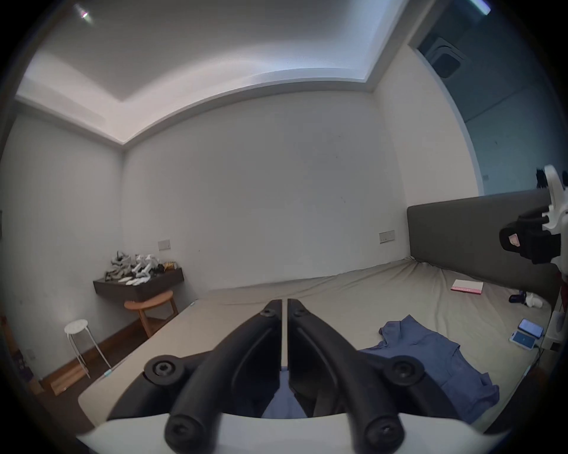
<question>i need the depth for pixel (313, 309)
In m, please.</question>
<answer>Somewhere near 0.891 m.</answer>
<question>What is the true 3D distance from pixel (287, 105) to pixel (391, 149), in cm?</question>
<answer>Just about 112.8 cm.</answer>
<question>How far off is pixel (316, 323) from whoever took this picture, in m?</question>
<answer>Somewhere near 0.078 m.</answer>
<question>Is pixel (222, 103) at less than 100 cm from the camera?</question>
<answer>no</answer>
